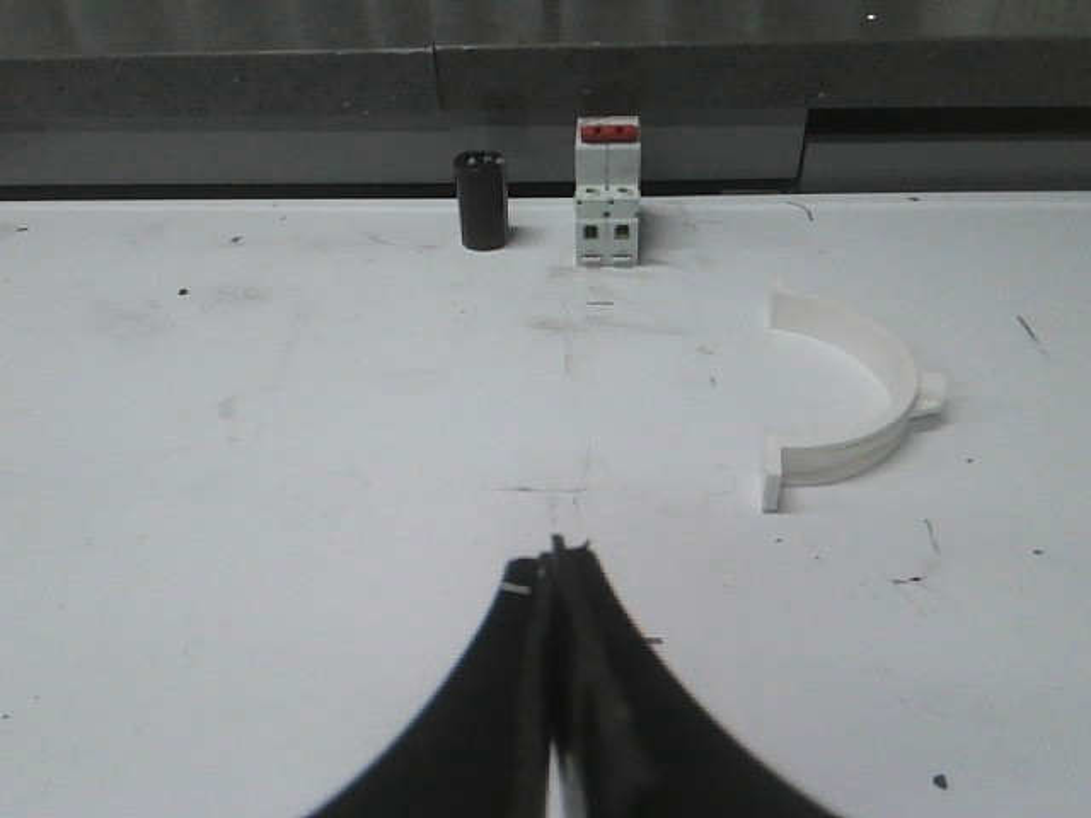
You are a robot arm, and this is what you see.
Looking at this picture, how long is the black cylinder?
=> Approximately 5.7 centimeters.
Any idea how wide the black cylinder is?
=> Approximately 2.8 centimeters.
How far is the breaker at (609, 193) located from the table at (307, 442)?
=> Approximately 21.0 centimeters.
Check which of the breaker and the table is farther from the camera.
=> The breaker.
